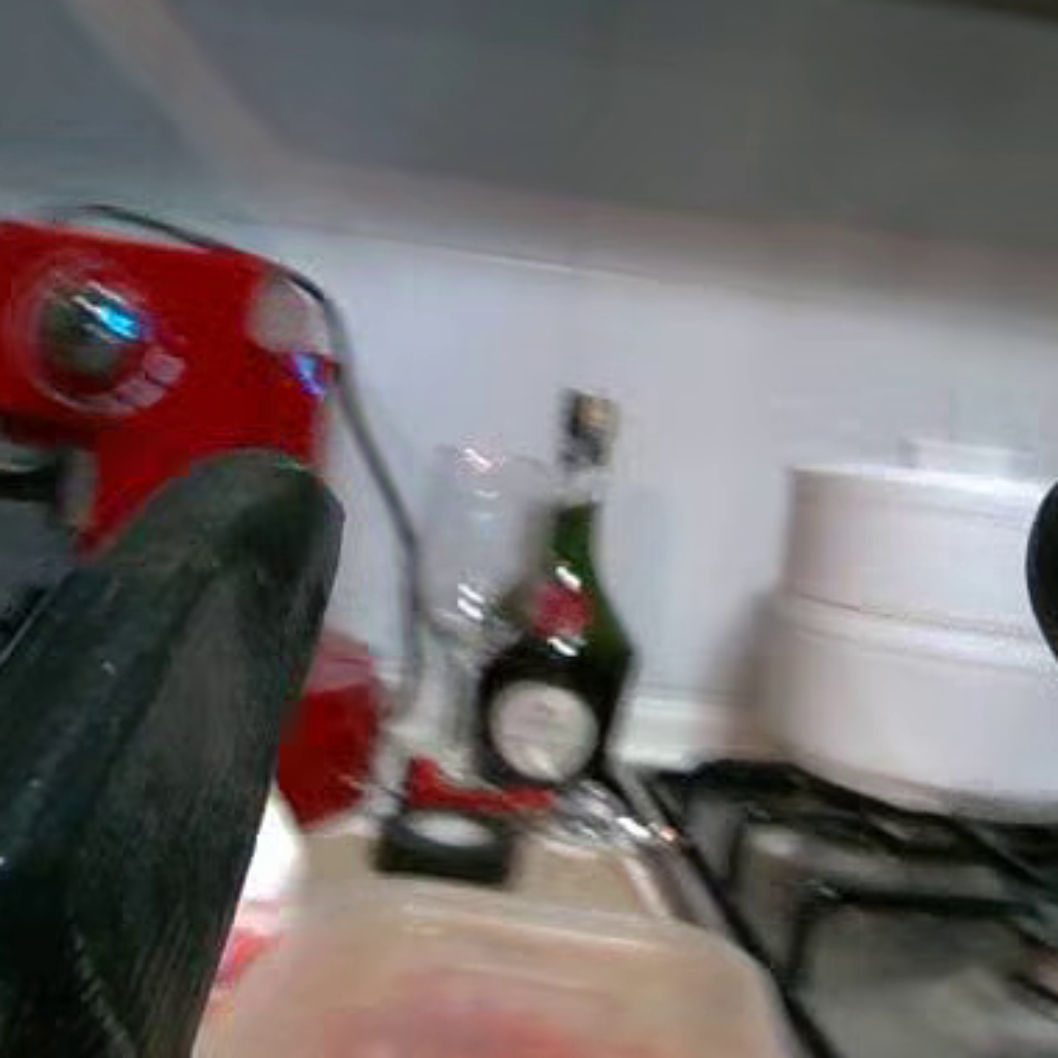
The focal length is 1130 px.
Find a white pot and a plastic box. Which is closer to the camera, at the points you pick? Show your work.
White pot: pixel (936, 718), depth ≈ 56.4 cm
Plastic box: pixel (414, 989), depth ≈ 29.4 cm
Depths: 29.4 < 56.4
Closer: plastic box
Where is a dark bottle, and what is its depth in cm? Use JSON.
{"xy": [551, 685], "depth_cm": 65.2}
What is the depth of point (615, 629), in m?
0.681
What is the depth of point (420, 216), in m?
0.802
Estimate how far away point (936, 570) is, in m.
0.569
